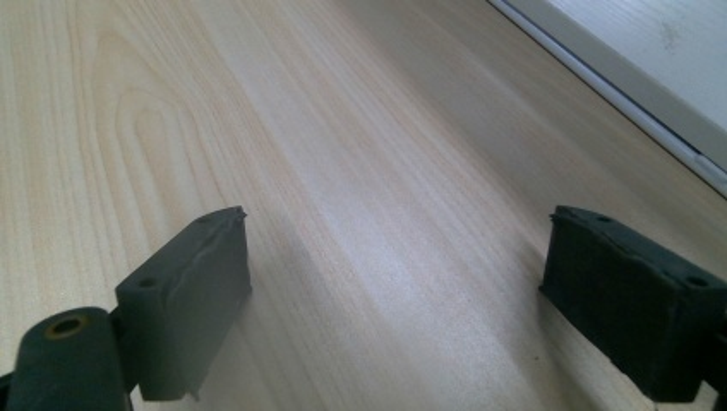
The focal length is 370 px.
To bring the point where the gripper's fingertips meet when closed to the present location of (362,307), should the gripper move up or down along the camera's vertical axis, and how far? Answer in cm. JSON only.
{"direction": "down", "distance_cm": 2.0}

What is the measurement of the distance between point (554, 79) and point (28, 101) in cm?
19.3

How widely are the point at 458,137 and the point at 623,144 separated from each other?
54 mm

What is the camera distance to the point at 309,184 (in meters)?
0.117

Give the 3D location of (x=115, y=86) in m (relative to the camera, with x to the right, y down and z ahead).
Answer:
(-0.092, -0.044, 0.138)

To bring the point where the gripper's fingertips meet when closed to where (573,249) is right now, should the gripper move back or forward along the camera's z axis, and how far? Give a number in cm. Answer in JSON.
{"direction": "back", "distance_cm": 3.4}

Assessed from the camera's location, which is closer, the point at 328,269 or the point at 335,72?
the point at 328,269

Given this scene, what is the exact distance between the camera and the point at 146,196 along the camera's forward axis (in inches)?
4.54

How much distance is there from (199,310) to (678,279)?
0.079m

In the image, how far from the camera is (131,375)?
61mm

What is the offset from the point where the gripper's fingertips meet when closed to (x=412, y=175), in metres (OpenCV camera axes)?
(0.007, -0.016, 0.006)

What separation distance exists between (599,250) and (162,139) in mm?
130

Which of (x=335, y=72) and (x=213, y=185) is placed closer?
(x=213, y=185)

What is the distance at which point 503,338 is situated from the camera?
0.094m

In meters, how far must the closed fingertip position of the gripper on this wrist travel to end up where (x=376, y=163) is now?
0.022

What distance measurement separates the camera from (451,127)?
12.7 centimetres

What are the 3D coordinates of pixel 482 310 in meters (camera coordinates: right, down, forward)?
(0.031, 0.028, 0.097)

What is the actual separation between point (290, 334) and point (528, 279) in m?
0.065

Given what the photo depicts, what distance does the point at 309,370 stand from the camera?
9.1 cm

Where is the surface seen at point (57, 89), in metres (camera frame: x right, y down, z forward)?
(-0.114, -0.043, 0.138)

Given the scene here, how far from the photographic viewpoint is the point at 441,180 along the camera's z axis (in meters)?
0.117

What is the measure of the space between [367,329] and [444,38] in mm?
117

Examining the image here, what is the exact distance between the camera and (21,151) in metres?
0.124

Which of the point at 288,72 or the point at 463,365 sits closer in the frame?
the point at 463,365

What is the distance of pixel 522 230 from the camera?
10.8 centimetres
